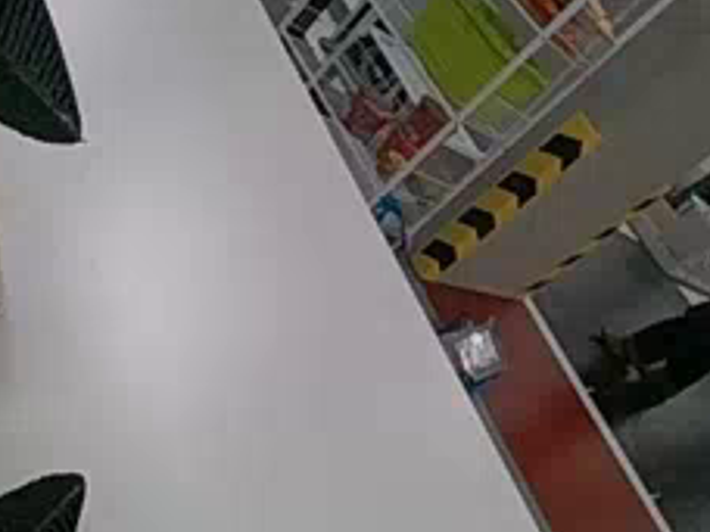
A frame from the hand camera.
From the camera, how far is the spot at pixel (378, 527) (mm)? Its depth is about 361 mm.
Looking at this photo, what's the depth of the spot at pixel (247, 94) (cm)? 58.9 cm or so.
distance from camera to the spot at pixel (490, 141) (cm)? Roughly 189.7 cm.
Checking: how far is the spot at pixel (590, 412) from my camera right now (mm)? Maybe 2937 mm.
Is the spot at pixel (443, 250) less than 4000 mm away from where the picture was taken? Yes
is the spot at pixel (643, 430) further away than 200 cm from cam Yes
